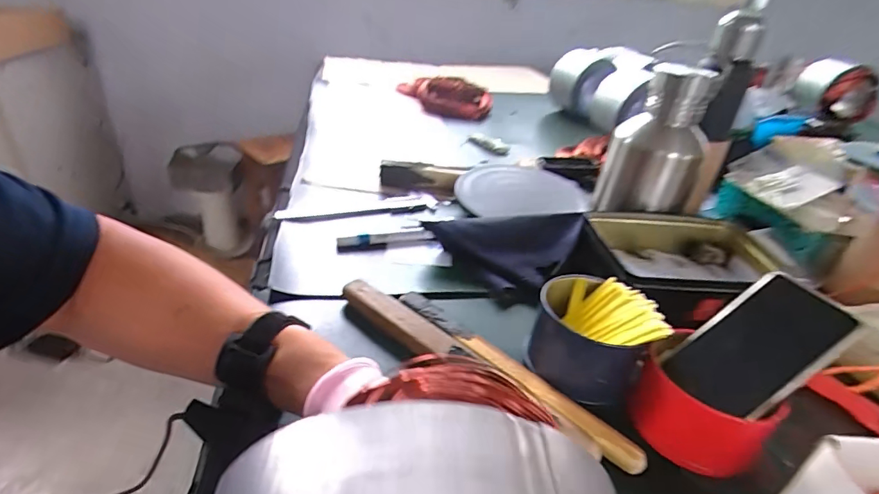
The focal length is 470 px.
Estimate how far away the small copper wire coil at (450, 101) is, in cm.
116.2
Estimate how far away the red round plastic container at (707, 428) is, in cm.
38.5
